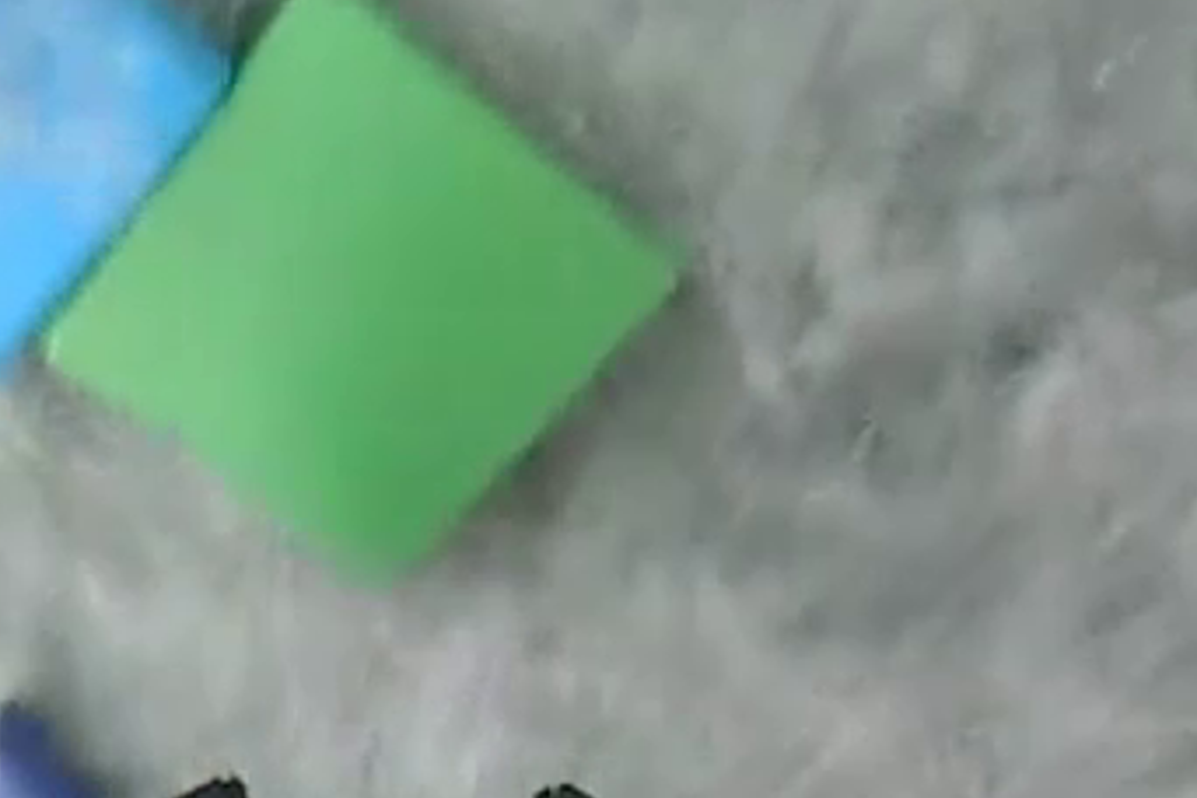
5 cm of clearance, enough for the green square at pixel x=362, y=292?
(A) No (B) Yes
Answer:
(B) Yes
